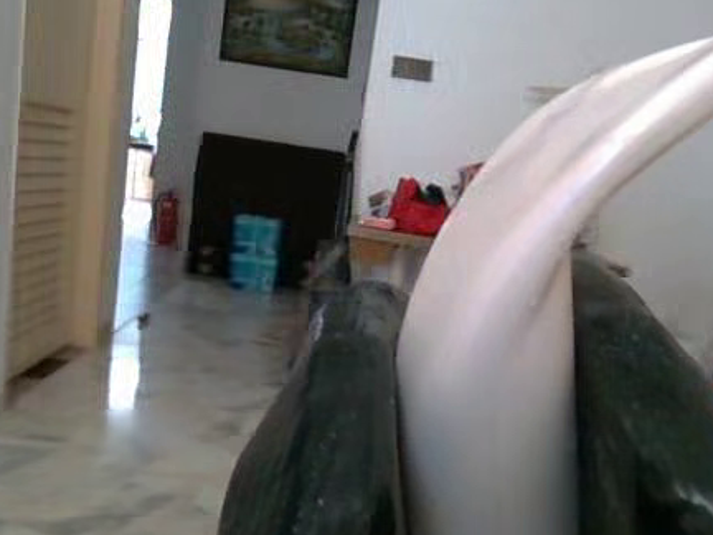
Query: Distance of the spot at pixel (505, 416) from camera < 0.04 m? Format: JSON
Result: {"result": false}
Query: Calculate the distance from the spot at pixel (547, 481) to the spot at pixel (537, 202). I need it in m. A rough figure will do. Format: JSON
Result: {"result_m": 0.03}
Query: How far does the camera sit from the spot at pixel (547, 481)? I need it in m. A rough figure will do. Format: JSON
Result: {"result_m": 0.07}
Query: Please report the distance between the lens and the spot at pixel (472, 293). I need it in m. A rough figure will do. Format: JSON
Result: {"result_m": 0.07}
